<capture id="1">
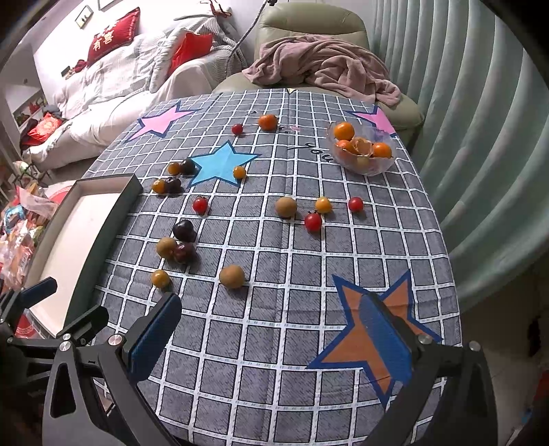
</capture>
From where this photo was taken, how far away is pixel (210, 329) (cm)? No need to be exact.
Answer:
Approximately 20 cm.
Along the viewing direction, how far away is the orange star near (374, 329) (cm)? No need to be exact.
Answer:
It's 9 cm away.
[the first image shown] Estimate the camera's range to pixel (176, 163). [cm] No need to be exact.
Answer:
About 33 cm.
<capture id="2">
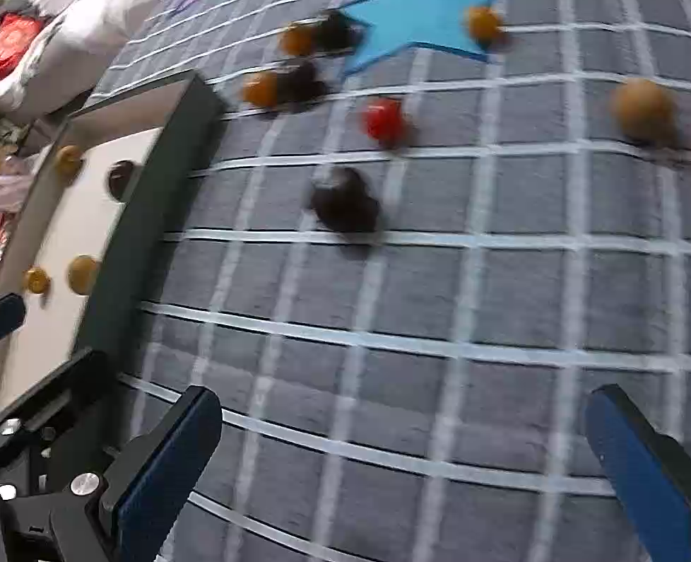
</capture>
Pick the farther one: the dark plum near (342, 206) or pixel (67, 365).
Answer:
The dark plum near (342, 206) is the farther one.
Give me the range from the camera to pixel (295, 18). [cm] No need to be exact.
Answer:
I'd estimate 28 cm.
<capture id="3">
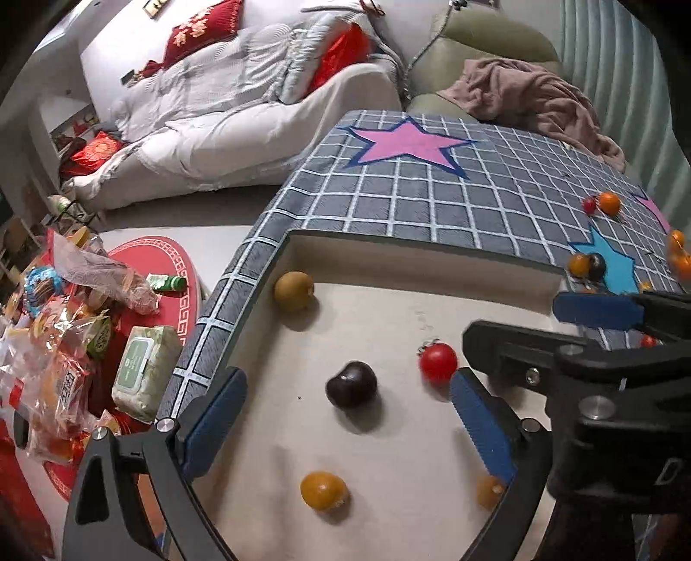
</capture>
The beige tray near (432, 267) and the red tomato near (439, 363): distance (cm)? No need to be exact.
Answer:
About 7 cm.
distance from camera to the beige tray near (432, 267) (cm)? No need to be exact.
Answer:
About 18 cm.
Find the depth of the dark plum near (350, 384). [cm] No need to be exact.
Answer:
It's roughly 13 cm from the lens.
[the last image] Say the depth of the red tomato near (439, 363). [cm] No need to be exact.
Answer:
Estimated at 13 cm.
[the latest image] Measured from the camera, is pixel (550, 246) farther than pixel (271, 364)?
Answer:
yes
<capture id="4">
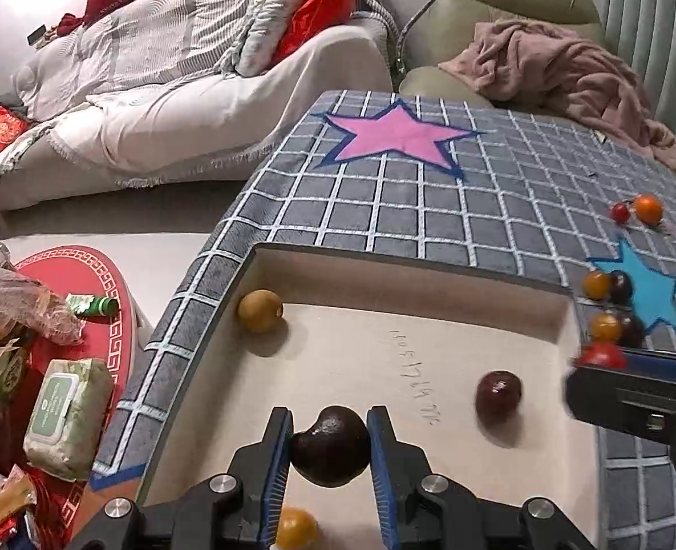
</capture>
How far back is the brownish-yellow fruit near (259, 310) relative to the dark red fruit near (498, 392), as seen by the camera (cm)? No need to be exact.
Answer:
The brownish-yellow fruit near (259, 310) is 4 cm farther back.
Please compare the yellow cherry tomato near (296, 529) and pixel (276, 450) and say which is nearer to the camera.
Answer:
Pixel (276, 450) is nearer.
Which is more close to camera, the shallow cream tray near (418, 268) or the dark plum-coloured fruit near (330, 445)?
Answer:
The dark plum-coloured fruit.
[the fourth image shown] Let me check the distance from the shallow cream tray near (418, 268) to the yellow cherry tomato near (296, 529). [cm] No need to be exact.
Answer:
Roughly 16 cm.
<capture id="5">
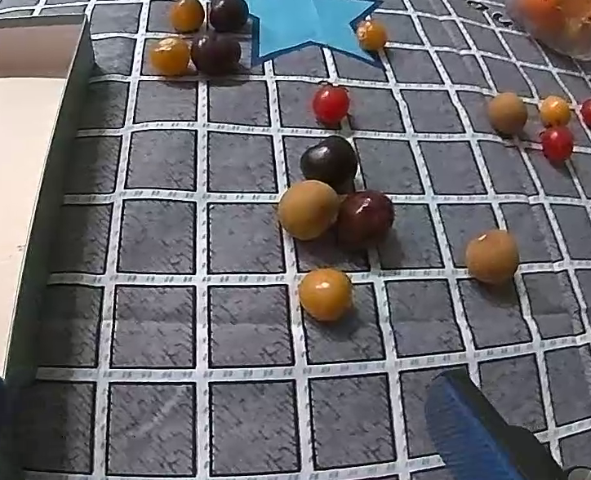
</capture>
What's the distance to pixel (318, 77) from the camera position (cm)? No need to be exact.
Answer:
Depth: 29 cm.
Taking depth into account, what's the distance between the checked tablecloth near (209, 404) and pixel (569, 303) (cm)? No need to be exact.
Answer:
About 19 cm apart.
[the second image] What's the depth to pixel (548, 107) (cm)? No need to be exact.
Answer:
Its depth is about 17 cm.
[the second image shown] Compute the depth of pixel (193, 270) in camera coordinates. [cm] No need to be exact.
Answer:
Looks like 22 cm.
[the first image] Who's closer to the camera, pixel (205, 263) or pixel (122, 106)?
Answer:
I'd say pixel (205, 263).
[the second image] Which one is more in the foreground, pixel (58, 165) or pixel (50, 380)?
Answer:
Should be pixel (50, 380).
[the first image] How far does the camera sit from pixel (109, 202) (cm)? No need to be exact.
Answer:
30 cm or so.
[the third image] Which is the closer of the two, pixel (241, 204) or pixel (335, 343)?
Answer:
The closer one is pixel (335, 343).
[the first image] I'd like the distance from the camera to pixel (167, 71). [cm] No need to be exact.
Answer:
Pixel (167, 71) sits about 85 cm away.
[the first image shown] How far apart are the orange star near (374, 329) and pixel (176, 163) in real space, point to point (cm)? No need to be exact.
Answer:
The distance is about 36 cm.
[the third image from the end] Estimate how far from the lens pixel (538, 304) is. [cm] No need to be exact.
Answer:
Maybe 17 cm.
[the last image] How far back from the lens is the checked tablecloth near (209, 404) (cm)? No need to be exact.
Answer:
It's 19 cm away.
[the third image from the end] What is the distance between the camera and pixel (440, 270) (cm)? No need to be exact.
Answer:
The camera is 18 cm from pixel (440, 270).
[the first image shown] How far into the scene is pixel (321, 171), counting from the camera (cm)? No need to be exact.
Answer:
Looks like 32 cm.
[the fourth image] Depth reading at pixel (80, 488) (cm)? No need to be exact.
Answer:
Maybe 28 cm.
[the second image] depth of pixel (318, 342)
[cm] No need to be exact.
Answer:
It's roughly 18 cm from the lens.
